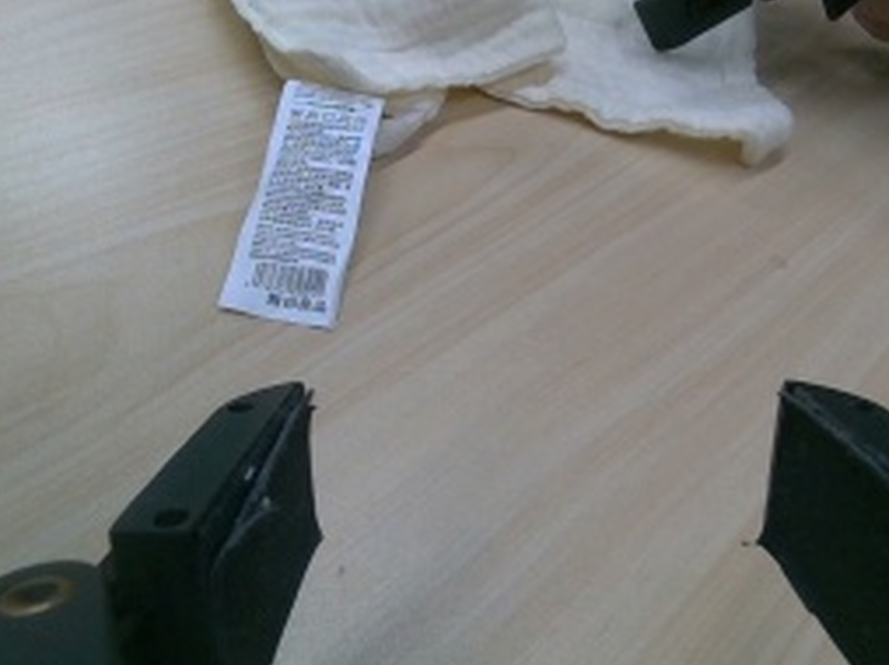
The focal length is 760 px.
[INFO] the printed care label aperture needed: 2.9 cm.
[INFO] shallower of the printed care label and the white cloth: The printed care label.
